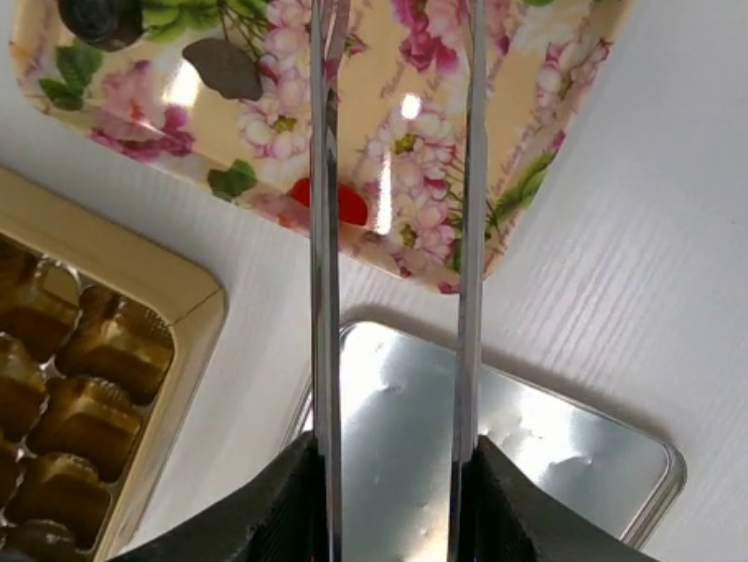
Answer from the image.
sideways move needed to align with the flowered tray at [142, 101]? Left 10.7cm.
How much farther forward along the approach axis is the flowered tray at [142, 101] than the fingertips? Approximately 17.3cm.
